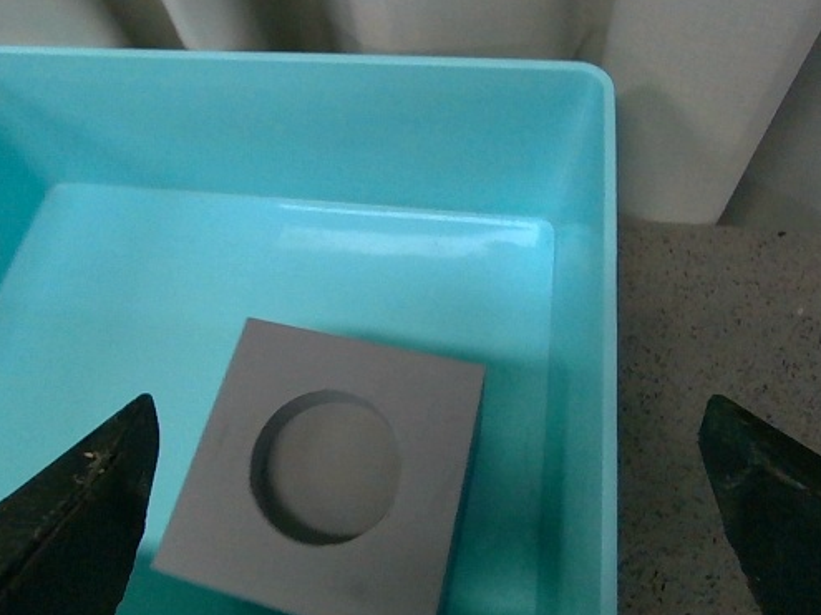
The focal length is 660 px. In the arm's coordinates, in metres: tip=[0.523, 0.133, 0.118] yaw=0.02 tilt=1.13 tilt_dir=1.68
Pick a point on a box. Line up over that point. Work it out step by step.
Box: pixel (65, 224)
Spot straight below the gripper: (452, 559)
Error right in the picture: about -0.217 m
Error up in the picture: about 0.195 m
Picture right, in the arm's axes = (cos(yaw), sin(yaw)) = (cos(0.02), sin(0.02)) = (1.000, 0.020)
Picture up, in the arm's axes = (-sin(yaw), cos(yaw)) = (-0.020, 1.000)
Move = error right * picture right + error up * picture up = -0.217 * (1.000, 0.020) + 0.195 * (-0.020, 1.000) = (-0.221, 0.191) m
Target = tip + move = (0.523, 0.133) + (-0.221, 0.191) = (0.302, 0.324) m
Length of the move = sqrt((-0.221)^2 + 0.191^2) = 0.292 m
Lined up to begin with (within 0.02 m)? 0.292 >= 0.02, so no
